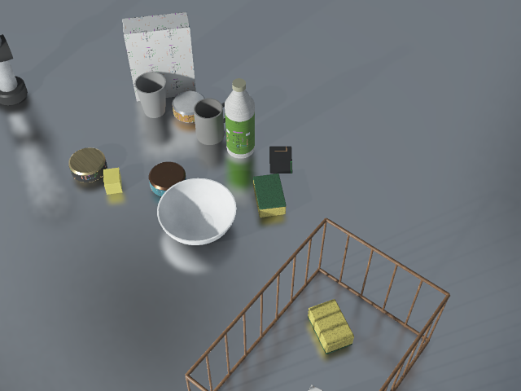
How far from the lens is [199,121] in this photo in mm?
1624

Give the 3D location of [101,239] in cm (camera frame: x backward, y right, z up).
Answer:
(-150.9, -35.0, -9.8)

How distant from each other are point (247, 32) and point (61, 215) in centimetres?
75.8

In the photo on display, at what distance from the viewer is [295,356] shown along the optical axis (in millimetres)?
1345

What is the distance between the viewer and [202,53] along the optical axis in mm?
1881

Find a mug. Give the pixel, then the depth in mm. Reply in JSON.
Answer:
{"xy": [209, 126], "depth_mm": 1626}

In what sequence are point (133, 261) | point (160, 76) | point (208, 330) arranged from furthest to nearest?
point (160, 76) > point (133, 261) > point (208, 330)

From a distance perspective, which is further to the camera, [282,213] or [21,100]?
[21,100]

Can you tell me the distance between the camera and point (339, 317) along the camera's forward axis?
1.356 m

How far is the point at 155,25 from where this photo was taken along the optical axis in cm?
161.6

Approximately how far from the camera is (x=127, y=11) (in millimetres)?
1989

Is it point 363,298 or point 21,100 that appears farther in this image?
point 21,100

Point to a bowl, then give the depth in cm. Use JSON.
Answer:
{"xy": [196, 211], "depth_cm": 155.2}

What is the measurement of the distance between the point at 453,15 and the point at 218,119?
825 millimetres

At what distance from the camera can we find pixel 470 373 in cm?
132.5

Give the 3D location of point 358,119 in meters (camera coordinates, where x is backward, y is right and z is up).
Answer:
(-1.733, 0.248, 0.192)

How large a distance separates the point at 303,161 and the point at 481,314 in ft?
1.755

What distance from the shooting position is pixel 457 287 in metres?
1.440

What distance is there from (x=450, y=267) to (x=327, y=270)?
264mm
